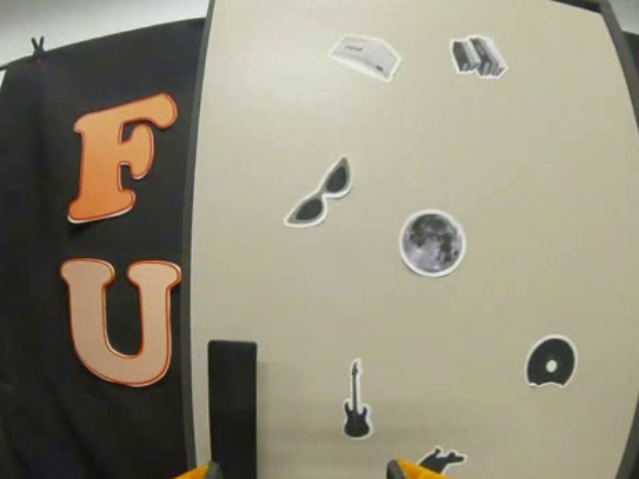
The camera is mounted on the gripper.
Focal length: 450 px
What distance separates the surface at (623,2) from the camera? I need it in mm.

approximately 945 millimetres

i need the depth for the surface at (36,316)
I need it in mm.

approximately 931 millimetres

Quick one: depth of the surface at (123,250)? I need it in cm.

approximately 90.9 centimetres

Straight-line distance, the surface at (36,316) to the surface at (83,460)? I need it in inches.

approximately 16.9 inches

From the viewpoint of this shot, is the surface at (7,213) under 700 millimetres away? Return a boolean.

false

